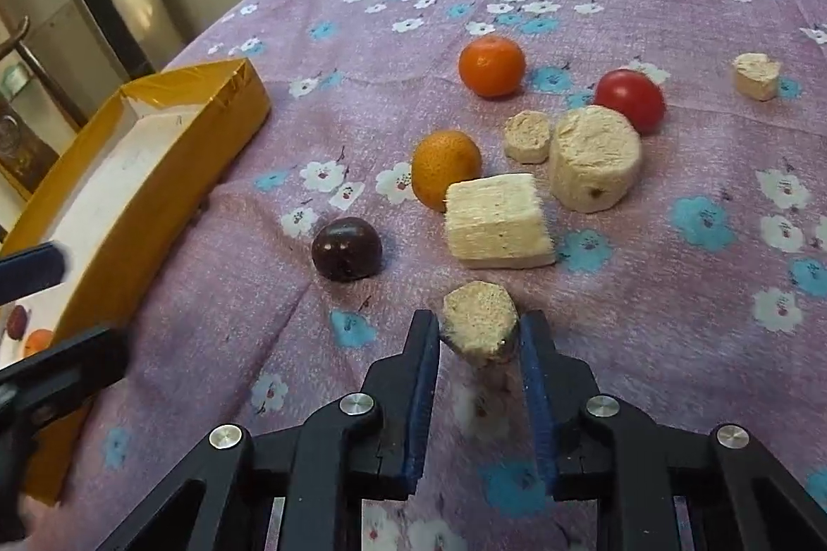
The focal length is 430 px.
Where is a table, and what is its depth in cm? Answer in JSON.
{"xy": [723, 37], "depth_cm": 23.0}
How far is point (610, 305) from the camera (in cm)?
14.1
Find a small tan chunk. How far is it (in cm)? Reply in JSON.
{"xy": [479, 319], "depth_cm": 12.2}
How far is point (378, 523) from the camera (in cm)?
10.8
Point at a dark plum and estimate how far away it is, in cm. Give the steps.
Position in the image: (345, 249)
Edge pixels: (347, 217), (347, 282)
Size in pixels = 282 - 217 = 65 px
Actual size ≈ 2.6 cm
Depth = focal length · actual size / size in pixels = 430 · 2.6 / 65 = 17.2 cm
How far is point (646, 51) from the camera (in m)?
0.231
